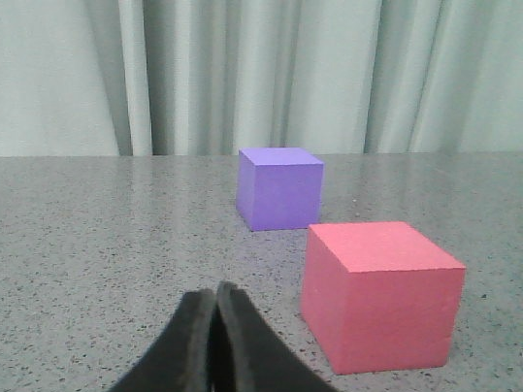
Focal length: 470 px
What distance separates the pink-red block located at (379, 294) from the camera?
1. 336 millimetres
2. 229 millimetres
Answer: 2
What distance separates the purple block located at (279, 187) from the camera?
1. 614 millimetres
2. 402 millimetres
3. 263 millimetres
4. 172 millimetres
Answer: 2
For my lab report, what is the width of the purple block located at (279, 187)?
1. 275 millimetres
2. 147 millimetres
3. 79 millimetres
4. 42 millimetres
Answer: 3
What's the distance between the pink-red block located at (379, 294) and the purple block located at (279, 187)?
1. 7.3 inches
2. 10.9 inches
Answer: 1
